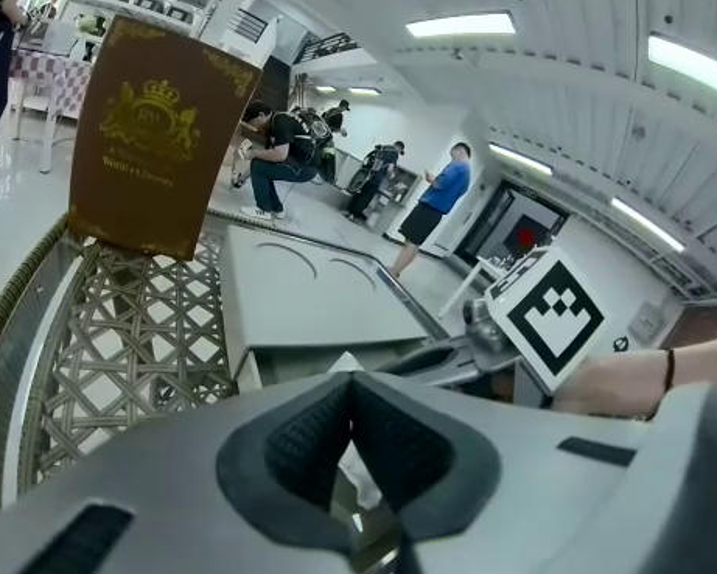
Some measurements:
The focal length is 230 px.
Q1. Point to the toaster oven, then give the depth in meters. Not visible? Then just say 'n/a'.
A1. n/a

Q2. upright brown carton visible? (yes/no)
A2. yes

